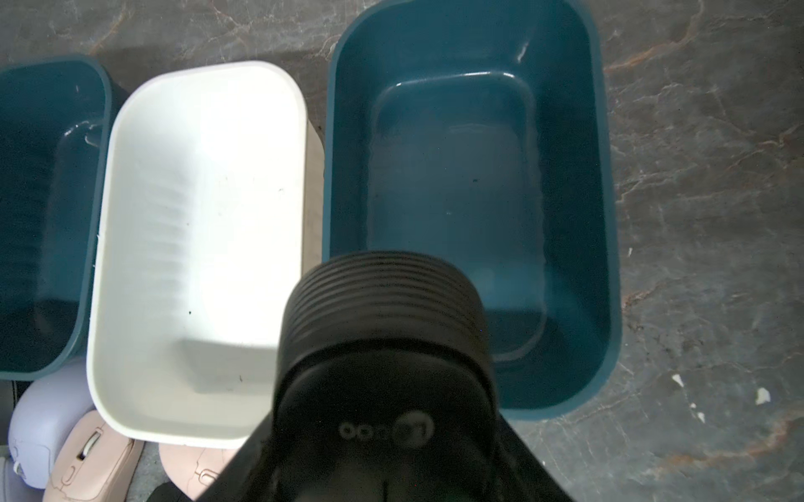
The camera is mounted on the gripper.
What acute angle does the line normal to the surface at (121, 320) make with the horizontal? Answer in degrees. 4°
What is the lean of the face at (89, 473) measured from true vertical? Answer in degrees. 71°
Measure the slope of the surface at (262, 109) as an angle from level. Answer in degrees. 77°
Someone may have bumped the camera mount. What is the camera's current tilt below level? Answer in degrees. 81°
